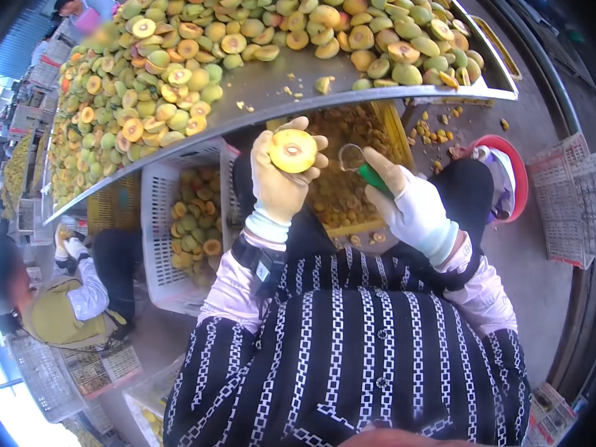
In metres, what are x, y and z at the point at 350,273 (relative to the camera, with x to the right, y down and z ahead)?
(0.085, 0.079, 0.354)

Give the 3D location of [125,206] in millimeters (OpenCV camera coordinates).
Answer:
(-789, -78, 826)

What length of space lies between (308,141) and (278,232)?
5.28 inches

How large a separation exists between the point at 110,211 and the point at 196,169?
0.70m

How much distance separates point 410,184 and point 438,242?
0.253 feet

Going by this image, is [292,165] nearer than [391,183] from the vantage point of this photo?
No

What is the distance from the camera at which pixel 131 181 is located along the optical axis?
0.88 meters

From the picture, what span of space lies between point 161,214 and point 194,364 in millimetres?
709

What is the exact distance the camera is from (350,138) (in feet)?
2.28

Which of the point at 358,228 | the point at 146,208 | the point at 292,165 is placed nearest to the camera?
the point at 292,165

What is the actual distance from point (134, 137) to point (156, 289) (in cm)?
53.2

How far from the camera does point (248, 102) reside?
47.0 centimetres

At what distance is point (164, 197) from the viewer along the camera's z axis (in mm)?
778

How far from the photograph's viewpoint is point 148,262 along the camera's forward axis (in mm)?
674

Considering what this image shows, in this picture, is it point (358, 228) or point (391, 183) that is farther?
point (358, 228)

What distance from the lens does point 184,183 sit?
0.81 m

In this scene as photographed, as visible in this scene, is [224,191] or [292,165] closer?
[292,165]

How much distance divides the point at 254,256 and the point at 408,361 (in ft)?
0.76

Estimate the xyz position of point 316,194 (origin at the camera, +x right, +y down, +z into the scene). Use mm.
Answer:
(60, -93, 717)

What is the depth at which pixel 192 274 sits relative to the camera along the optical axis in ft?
2.77

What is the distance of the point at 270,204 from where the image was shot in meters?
0.29

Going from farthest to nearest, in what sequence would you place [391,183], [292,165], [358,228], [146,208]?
[146,208] > [358,228] > [292,165] > [391,183]

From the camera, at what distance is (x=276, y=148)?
28.1 cm
